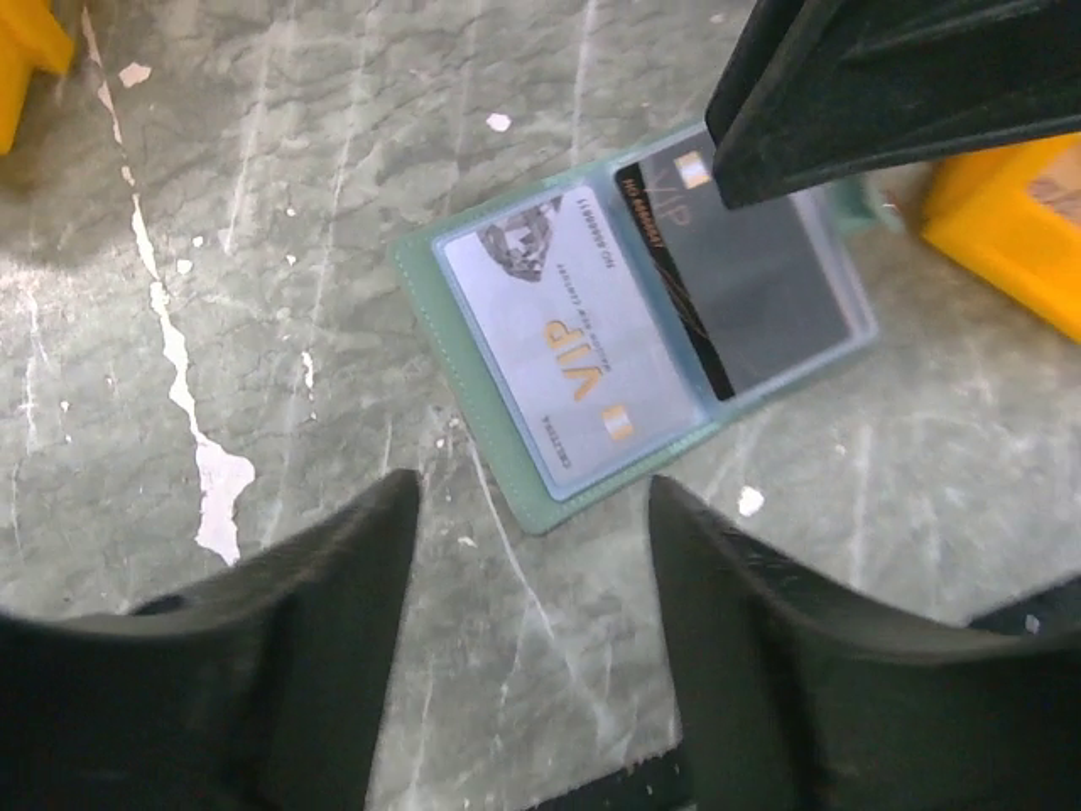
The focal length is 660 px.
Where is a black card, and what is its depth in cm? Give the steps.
Location: (755, 304)
Opposite edges: (680, 143), (789, 369)
Size in pixels = √((789 − 680)² + (369 − 143)²) = 251 px
Physical size ≈ 8.5 cm
Depth = focal length × physical size / size in pixels = 660 × 8.5 / 251 = 22.4 cm
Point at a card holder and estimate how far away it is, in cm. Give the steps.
Location: (537, 502)
Opposite edges: (455, 393), (829, 220)
Size in pixels = √((829 − 455)² + (393 − 220)²) = 412 px
Physical size ≈ 14.1 cm
Depth = focal length × physical size / size in pixels = 660 × 14.1 / 412 = 22.6 cm
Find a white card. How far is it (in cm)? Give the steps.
Location: (598, 396)
Opposite edges: (508, 213), (631, 461)
Size in pixels = √((631 − 508)² + (461 − 213)²) = 277 px
Physical size ≈ 9.0 cm
Depth = focal length × physical size / size in pixels = 660 × 9.0 / 277 = 21.4 cm
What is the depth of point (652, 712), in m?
0.226
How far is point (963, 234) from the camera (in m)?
0.229
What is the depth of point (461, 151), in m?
0.221
